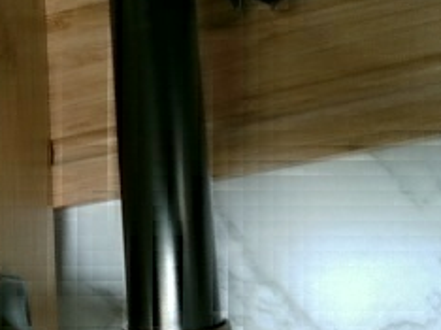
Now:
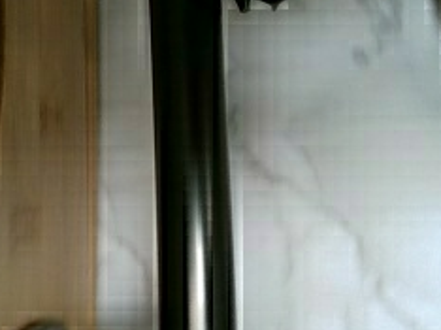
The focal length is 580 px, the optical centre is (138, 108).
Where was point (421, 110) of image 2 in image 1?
out of view
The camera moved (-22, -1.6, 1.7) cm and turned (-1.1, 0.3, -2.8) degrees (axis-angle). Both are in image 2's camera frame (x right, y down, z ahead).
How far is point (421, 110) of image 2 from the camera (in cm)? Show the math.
Same point in image 1: out of view, so can't triangulate
Depth by eye ≈ 22.2 cm
